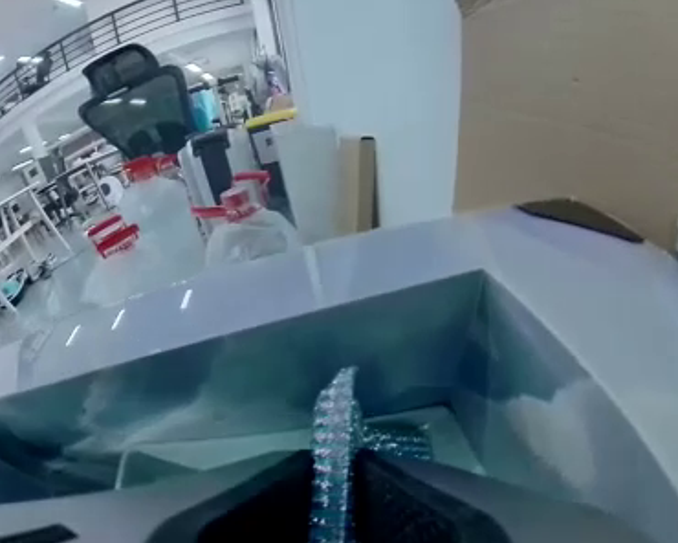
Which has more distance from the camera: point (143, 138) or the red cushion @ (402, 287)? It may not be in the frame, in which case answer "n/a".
n/a
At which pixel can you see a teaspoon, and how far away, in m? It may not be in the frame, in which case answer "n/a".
n/a
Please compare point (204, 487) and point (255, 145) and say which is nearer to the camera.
point (204, 487)
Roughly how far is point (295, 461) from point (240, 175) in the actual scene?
0.704 m
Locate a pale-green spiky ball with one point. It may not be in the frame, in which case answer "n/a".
n/a
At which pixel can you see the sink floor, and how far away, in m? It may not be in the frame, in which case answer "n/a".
(180, 424), 0.111 m
